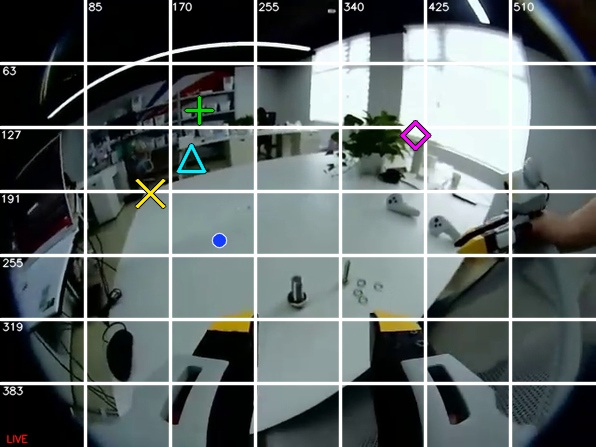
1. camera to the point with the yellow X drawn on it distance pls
roughly 80.7 cm
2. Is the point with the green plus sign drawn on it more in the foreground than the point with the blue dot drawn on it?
no
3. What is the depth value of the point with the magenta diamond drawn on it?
roughly 230.3 cm
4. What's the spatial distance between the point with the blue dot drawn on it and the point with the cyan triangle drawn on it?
roughly 481.6 cm
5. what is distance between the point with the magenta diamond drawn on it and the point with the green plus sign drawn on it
roughly 489.6 cm
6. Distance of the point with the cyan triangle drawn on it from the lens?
roughly 405.0 cm
